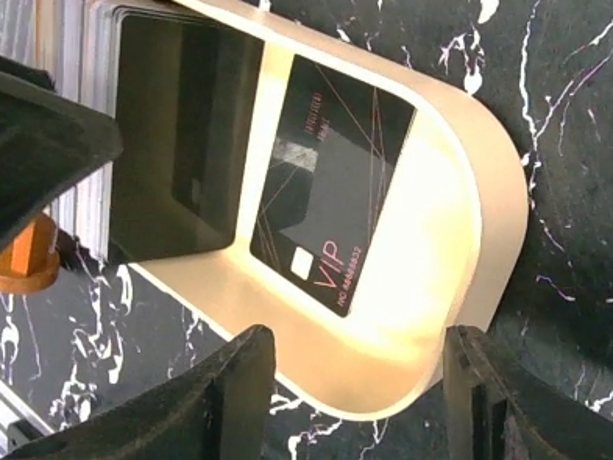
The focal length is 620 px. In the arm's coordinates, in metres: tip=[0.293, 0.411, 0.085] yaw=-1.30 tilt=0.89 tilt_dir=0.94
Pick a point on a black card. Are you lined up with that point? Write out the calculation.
Black card: pixel (343, 128)
Going straight down, the gripper lands at: (480, 284)
Gap right in the picture: about -0.051 m
Gap up in the picture: about 0.049 m
Picture right, in the arm's axes = (cos(yaw), sin(yaw)) = (cos(-1.30), sin(-1.30)) = (0.267, -0.964)
Picture up, in the arm's axes = (-sin(yaw), cos(yaw)) = (0.964, 0.267)
Move = gap right * picture right + gap up * picture up = -0.051 * (0.267, -0.964) + 0.049 * (0.964, 0.267) = (0.034, 0.062) m
Goal = tip + move = (0.293, 0.411) + (0.034, 0.062) = (0.327, 0.473) m
Distance to move = sqrt(0.034^2 + 0.062^2) = 0.071 m
Lined up (within 0.02 m)? 0.071 >= 0.02, so no
